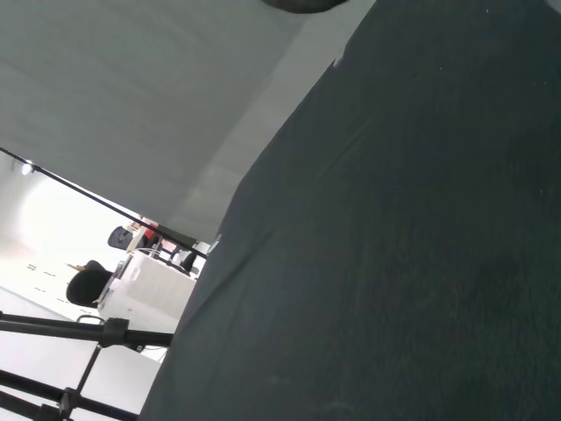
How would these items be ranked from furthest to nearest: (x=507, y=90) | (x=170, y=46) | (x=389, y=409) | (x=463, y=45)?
(x=170, y=46), (x=463, y=45), (x=507, y=90), (x=389, y=409)

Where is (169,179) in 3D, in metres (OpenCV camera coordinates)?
(-0.510, -0.145, 2.414)

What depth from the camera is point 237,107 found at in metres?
2.016

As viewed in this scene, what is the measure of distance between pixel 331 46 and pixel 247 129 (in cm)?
49.8

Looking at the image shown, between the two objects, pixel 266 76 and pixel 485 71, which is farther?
pixel 266 76

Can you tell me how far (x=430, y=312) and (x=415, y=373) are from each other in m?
0.027

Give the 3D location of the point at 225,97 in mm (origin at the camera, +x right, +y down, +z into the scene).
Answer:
(-212, -423, 1991)

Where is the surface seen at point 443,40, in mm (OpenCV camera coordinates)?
(118, -126, 398)

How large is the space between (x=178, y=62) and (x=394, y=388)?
1829 mm

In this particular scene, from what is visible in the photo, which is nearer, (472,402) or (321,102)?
(472,402)

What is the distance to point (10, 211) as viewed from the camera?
741.4cm

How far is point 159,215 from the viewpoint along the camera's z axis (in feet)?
8.657

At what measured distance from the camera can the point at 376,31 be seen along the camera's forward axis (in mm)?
613

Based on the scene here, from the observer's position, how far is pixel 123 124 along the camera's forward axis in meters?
2.188

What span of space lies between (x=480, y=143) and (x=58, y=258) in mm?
7864

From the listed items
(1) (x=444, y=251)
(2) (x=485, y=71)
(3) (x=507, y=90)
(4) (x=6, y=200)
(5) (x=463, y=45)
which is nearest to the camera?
(1) (x=444, y=251)

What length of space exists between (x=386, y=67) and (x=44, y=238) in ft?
25.364

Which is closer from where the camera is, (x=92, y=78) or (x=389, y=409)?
(x=389, y=409)

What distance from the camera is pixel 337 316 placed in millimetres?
311

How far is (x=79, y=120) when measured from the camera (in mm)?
2220

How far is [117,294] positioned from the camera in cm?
258.0

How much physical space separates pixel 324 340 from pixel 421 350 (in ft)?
0.309

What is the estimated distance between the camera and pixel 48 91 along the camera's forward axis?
2126mm
